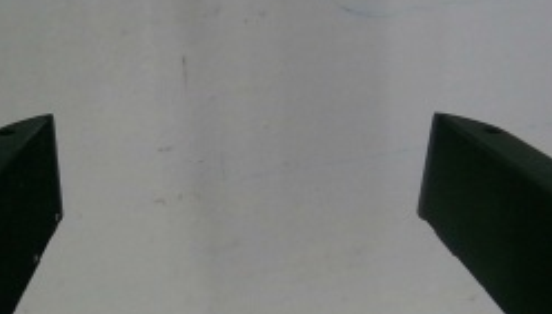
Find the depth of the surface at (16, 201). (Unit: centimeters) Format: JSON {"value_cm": 7.5}
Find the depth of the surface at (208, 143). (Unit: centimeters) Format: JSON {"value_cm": 23.6}
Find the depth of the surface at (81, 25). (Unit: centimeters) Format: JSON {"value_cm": 20.3}
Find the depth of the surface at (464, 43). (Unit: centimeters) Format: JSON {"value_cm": 25.5}
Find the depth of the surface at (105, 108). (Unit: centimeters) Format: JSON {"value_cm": 21.7}
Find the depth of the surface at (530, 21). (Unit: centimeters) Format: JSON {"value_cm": 26.1}
